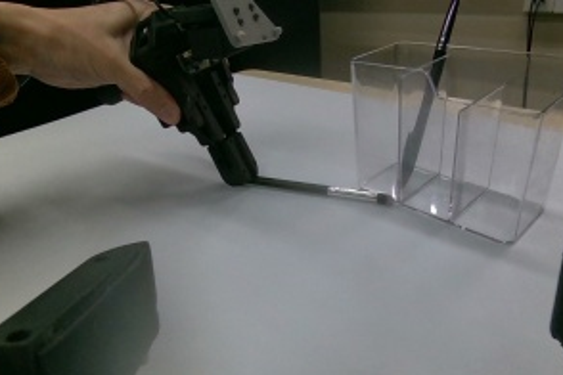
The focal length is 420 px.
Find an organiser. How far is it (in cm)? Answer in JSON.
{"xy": [460, 131], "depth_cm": 24.1}
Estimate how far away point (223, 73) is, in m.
0.339
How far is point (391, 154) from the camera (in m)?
0.290
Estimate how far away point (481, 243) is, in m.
0.265
